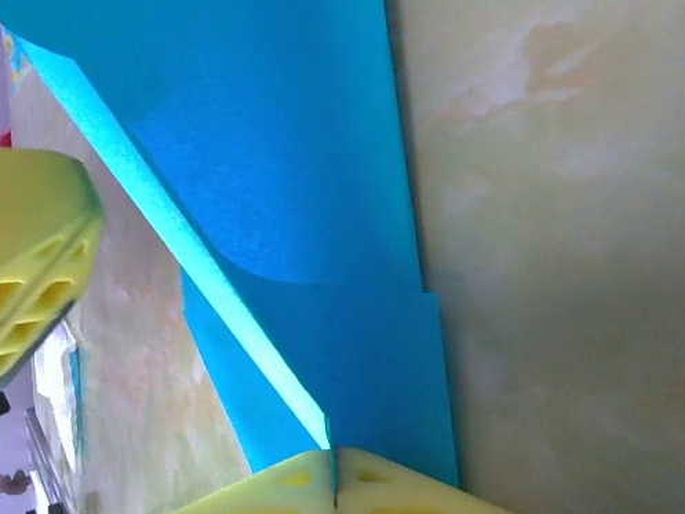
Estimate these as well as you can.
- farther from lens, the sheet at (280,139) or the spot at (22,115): the spot at (22,115)
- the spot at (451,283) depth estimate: 8 cm
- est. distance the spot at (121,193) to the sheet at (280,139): 16 cm
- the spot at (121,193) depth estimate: 22 cm
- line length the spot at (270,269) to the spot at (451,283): 3 cm
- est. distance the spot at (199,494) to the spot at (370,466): 12 cm
